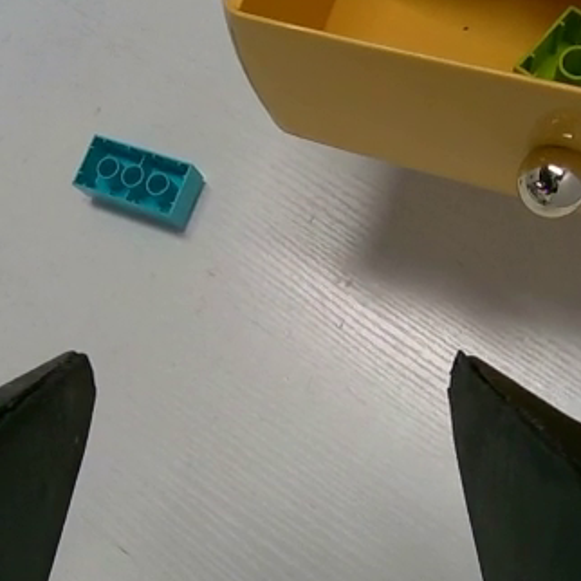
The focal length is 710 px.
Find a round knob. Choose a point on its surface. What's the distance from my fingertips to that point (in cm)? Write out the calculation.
Where the fingertips would meet: pixel (270, 372), depth ≈ 14.9 cm
Round knob: pixel (554, 183), depth ≈ 21.5 cm
Ahead = object depth − fingertip depth = 21.5 − 14.9 = 6.6 cm
Right of the fingertips ≈ 8.4 cm
Down from the fingertips ≈ -5.0 cm
Straight-line distance = √(ahead² + right² + down²) = √(6.6² + 8.4² + (-5.0)²) = 11.8 cm
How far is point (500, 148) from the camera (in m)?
0.228
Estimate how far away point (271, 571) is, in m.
0.341
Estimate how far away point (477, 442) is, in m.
0.127
